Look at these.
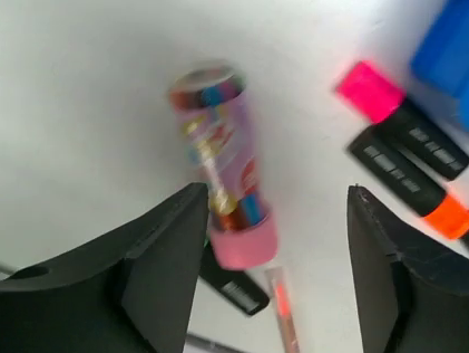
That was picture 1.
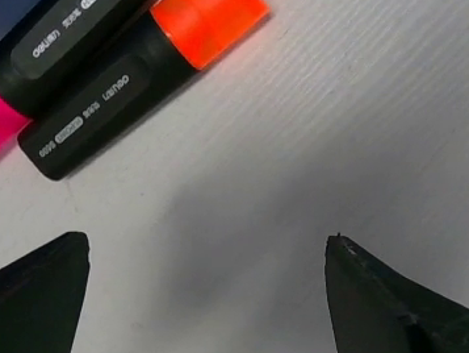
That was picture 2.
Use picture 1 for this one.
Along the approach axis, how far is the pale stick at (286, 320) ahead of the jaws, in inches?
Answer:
1.1 inches
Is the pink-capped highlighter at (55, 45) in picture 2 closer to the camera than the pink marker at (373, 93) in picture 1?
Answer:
yes
